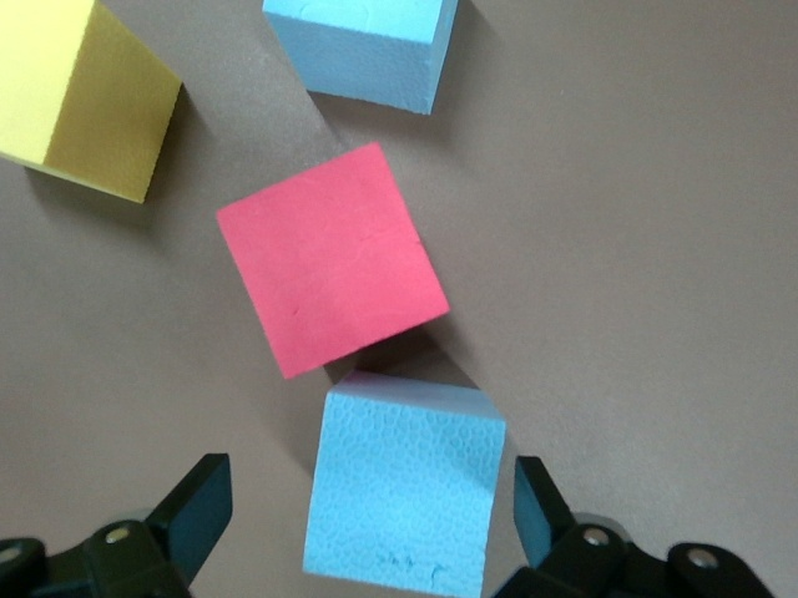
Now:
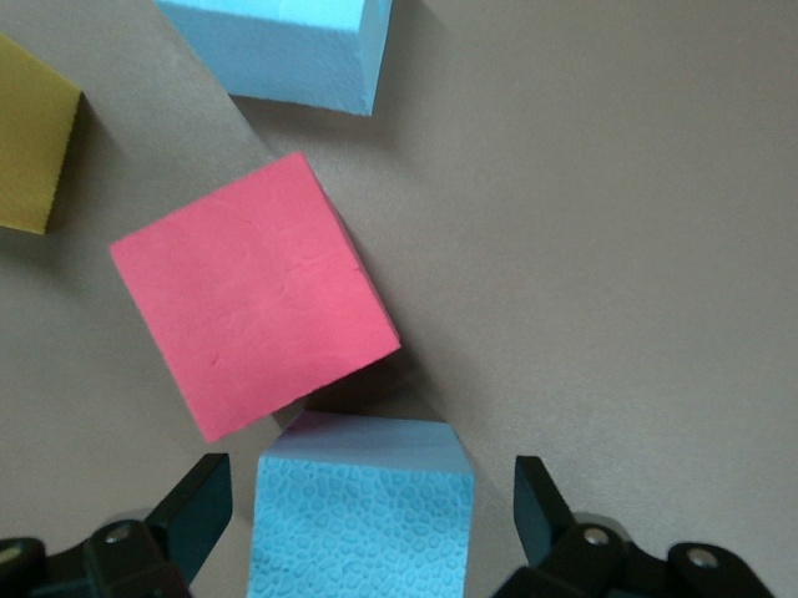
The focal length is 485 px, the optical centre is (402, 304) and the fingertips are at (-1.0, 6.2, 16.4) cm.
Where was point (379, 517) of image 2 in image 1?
[423, 450]
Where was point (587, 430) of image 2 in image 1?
[606, 406]
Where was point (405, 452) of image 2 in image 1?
[447, 402]
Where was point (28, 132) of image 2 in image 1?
[140, 115]
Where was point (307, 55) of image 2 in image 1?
[384, 61]
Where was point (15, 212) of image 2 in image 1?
[125, 182]
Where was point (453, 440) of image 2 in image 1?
[486, 400]
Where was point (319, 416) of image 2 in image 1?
[369, 375]
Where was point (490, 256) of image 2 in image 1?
[528, 244]
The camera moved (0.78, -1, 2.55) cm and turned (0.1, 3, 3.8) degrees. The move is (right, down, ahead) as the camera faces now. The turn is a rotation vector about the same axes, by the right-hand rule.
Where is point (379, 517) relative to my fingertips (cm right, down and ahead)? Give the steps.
Match in image 1: (423, 450)
Lens distortion: small
Corrected for the turn = (423, 450) rotated by (-0.1, -3, -3.8) degrees = (407, 450)
Disparity in y = 450 - 517 = -67 px
Pixels from centre = 450 - 304 = 146 px
Depth = (focal length * move down - pixels from centre * move ahead) / disparity = (485 * (-1) - 146 * 2.55) / (-67) = (-485 - 372.3) / (-67) = -857.3 / (-67) = 12.8 cm
Right of the camera = (x - centre x) * depth / focal length = (379 - 402) * 12.8 / 485 = -0.6 cm
Down from the camera = (y - centre y) * depth / focal length = (517 - 304) * 12.8 / 485 = 5.6 cm
Offset = (right, down, depth) - fingertips = (-0.6, 5.6, 12.8) - (-1.0, 6.2, 16.4) = (0.4, -0.6, -3.6) cm
Is that point where the fingertips would close? maybe
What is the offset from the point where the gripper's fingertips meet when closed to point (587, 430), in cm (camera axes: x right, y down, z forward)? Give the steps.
Match in image 1: (606, 406)
Lens distortion: small
Corrected for the turn = (606, 406) rotated by (-0.1, -3, -3.8) degrees = (583, 392)
Disparity in y = 392 - 430 = -38 px
Pixels from centre = 392 - 304 = 88 px
Depth = (focal length * move down - pixels from centre * move ahead) / disparity = (485 * (-1) - 88 * 2.55) / (-38) = (-485 - 224.4) / (-38) = -709.4 / (-38) = 18.7 cm
Right of the camera = (x - centre x) * depth / focal length = (587 - 402) * 18.7 / 485 = 7.1 cm
Down from the camera = (y - centre y) * depth / focal length = (430 - 304) * 18.7 / 485 = 4.9 cm
Offset = (right, down, depth) - fingertips = (7.1, 4.9, 18.7) - (-1.0, 6.2, 16.4) = (8.1, -1.3, 2.3) cm
Is that point where the fingertips would close? no
